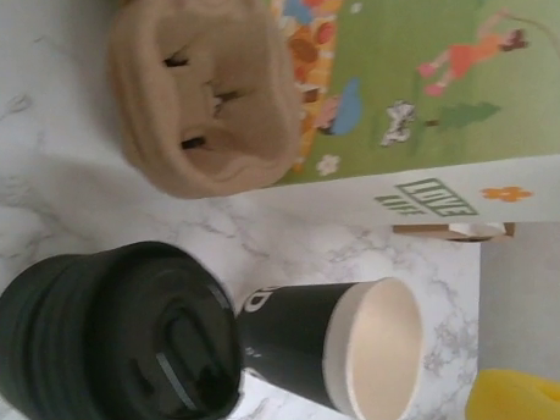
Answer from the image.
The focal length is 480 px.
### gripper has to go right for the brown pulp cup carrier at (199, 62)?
no

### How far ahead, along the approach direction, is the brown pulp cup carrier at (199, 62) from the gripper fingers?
9.0in

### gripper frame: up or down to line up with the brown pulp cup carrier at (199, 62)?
up

